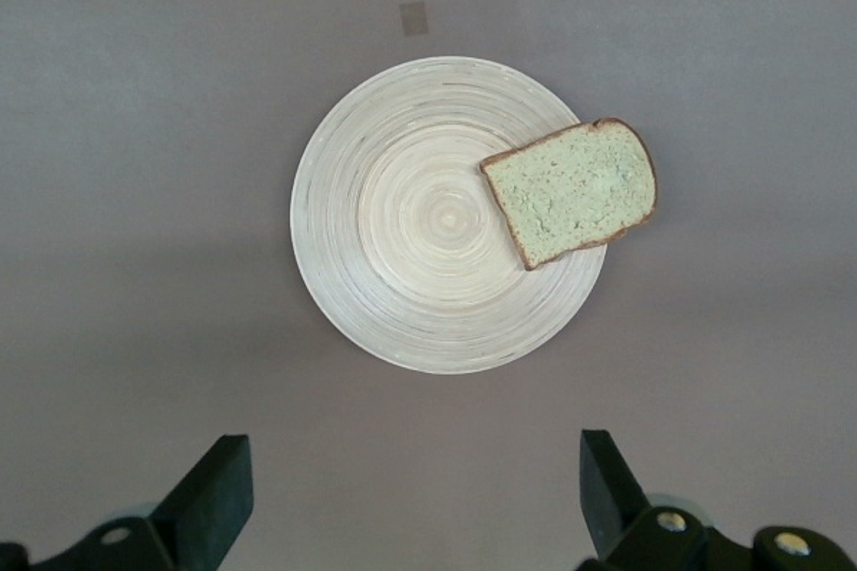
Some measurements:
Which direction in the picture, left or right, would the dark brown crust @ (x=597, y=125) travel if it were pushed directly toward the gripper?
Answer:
left
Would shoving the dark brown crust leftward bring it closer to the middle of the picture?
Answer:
yes
